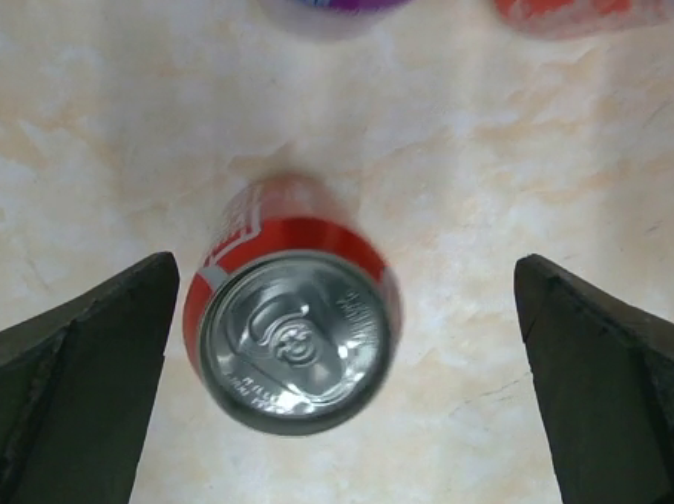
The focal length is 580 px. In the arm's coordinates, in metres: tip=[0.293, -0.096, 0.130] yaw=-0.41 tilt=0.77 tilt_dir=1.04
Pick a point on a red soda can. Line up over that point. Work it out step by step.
Red soda can: at (294, 303)
Where the gripper would land: (344, 265)
Offset right in the image ≈ -0.014 m
Offset up in the image ≈ -0.010 m
Image right, in the arm's axes = (cos(yaw), sin(yaw)) = (cos(-0.41), sin(-0.41)) = (0.917, -0.399)
Image up, in the arm's axes = (-sin(yaw), cos(yaw)) = (0.399, 0.917)
Move = offset right * image right + offset up * image up = -0.014 * (0.917, -0.399) + (-0.010) * (0.399, 0.917) = (-0.017, -0.004) m
Target = tip + move = (0.293, -0.096) + (-0.017, -0.004) = (0.276, -0.100) m
Distance to move = sqrt((-0.017)^2 + (-0.004)^2) = 0.017 m
Already lined up (within 0.02 m)? 0.017 < 0.02, so yes
